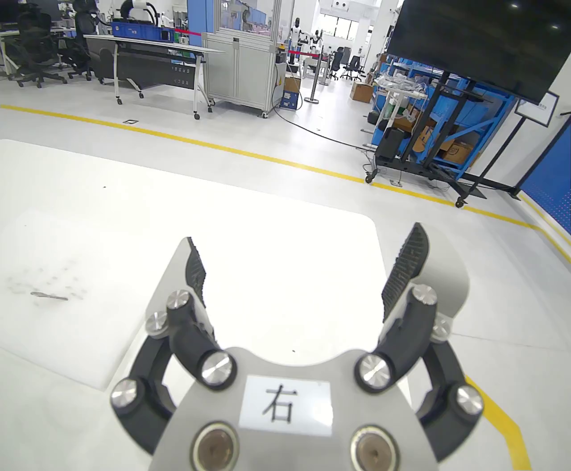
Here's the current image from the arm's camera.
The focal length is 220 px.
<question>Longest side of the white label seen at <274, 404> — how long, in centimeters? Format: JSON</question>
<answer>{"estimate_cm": 2.2}</answer>
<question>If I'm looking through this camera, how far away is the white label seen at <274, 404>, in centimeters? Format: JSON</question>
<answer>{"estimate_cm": 5.1}</answer>
